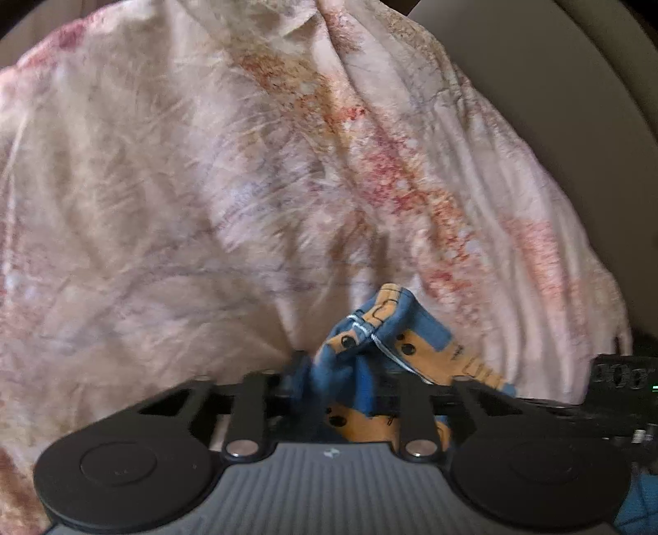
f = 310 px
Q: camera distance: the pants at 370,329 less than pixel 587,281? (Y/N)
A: Y
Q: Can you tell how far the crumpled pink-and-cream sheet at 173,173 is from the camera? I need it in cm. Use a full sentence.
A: Along the camera's viewing axis, the crumpled pink-and-cream sheet at 173,173 is 14.0 centimetres out.
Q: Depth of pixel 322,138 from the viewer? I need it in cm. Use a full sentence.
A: The z-distance from the camera to pixel 322,138 is 20.1 centimetres.
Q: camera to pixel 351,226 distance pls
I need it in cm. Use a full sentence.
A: From the viewpoint of this photo, pixel 351,226 is 18.2 centimetres away.
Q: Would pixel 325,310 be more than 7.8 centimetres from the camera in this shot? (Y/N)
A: Y
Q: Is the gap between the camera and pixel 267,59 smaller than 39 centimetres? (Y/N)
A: Y
